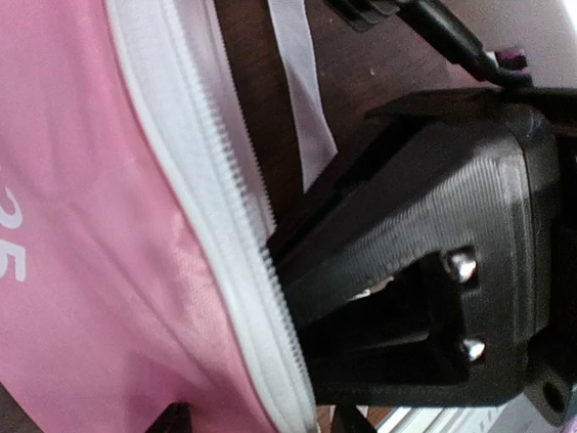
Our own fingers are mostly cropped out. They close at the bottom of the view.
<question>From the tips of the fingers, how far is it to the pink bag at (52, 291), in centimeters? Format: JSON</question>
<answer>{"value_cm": 7.5}</answer>
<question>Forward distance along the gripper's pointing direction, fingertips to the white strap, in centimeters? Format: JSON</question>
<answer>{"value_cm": 8.9}</answer>
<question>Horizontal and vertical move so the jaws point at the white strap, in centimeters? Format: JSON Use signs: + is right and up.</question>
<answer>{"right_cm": 1.1, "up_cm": 12.0}</answer>
